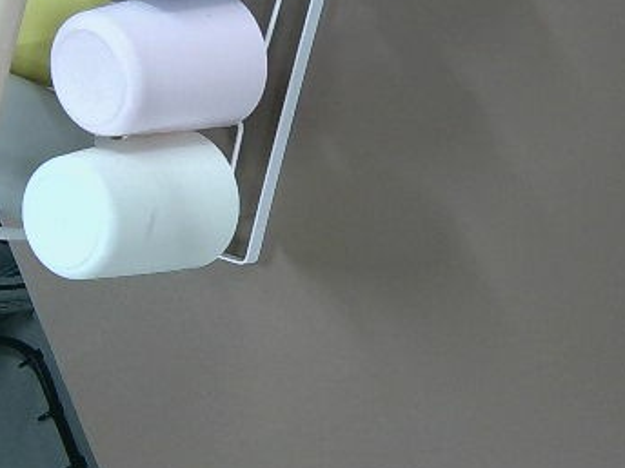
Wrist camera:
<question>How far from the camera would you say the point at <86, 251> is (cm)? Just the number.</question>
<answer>39.6</answer>
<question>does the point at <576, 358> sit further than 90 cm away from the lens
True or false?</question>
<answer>False.</answer>
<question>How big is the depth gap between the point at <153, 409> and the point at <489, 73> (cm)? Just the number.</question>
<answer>10.0</answer>
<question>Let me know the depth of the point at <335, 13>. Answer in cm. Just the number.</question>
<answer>51.8</answer>
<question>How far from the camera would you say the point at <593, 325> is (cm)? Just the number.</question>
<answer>45.4</answer>
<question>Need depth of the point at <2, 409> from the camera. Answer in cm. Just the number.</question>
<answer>156.6</answer>
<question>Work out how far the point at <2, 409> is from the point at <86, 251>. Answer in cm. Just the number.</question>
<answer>128.6</answer>
